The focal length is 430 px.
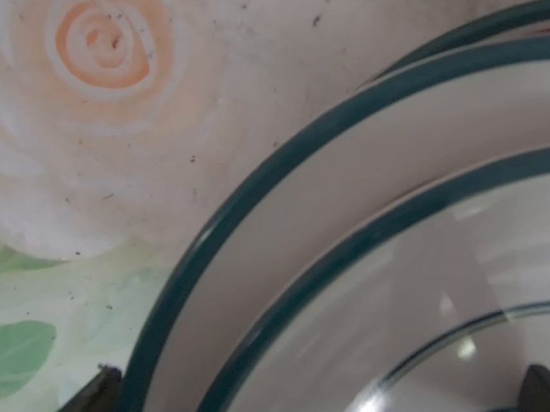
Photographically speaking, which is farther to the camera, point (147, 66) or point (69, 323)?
point (69, 323)

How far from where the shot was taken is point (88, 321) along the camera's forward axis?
0.15 meters

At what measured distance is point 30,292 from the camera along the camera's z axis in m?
0.15

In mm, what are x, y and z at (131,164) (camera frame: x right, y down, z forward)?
(-41, -12, 133)

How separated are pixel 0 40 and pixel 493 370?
0.15m

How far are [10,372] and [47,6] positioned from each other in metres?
0.10

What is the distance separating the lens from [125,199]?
5.34 inches

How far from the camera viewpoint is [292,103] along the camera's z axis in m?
0.12

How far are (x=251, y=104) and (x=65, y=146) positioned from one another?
0.06m

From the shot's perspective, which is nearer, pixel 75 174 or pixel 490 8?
pixel 490 8

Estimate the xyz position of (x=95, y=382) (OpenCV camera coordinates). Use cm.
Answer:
(-3.5, 3.2, 9.6)

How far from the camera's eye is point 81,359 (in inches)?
5.91

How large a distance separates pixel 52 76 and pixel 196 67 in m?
0.04

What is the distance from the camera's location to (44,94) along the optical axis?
12.9 centimetres

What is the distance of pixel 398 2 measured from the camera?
4.50 inches

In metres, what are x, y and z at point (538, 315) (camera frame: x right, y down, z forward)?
(0.053, 0.021, 0.086)

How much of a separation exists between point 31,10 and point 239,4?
2.25 inches

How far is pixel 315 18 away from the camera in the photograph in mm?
117

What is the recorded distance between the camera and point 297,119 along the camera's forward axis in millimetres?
125

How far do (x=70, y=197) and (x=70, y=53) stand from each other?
39 mm
